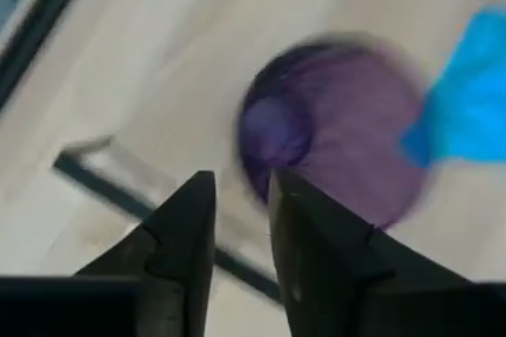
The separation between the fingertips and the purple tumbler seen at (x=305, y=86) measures 10 cm.
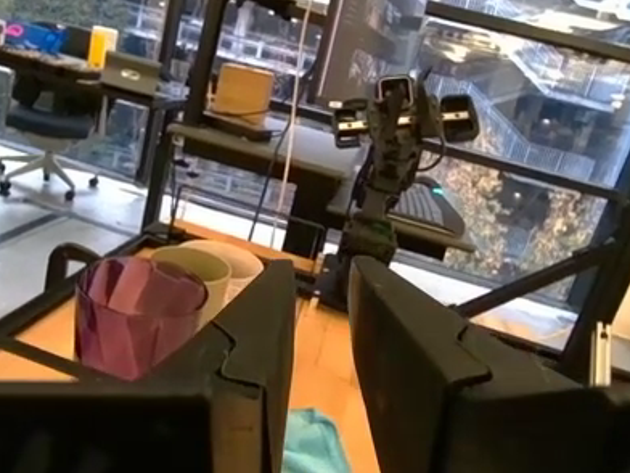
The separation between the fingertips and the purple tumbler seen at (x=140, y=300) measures 32 cm.
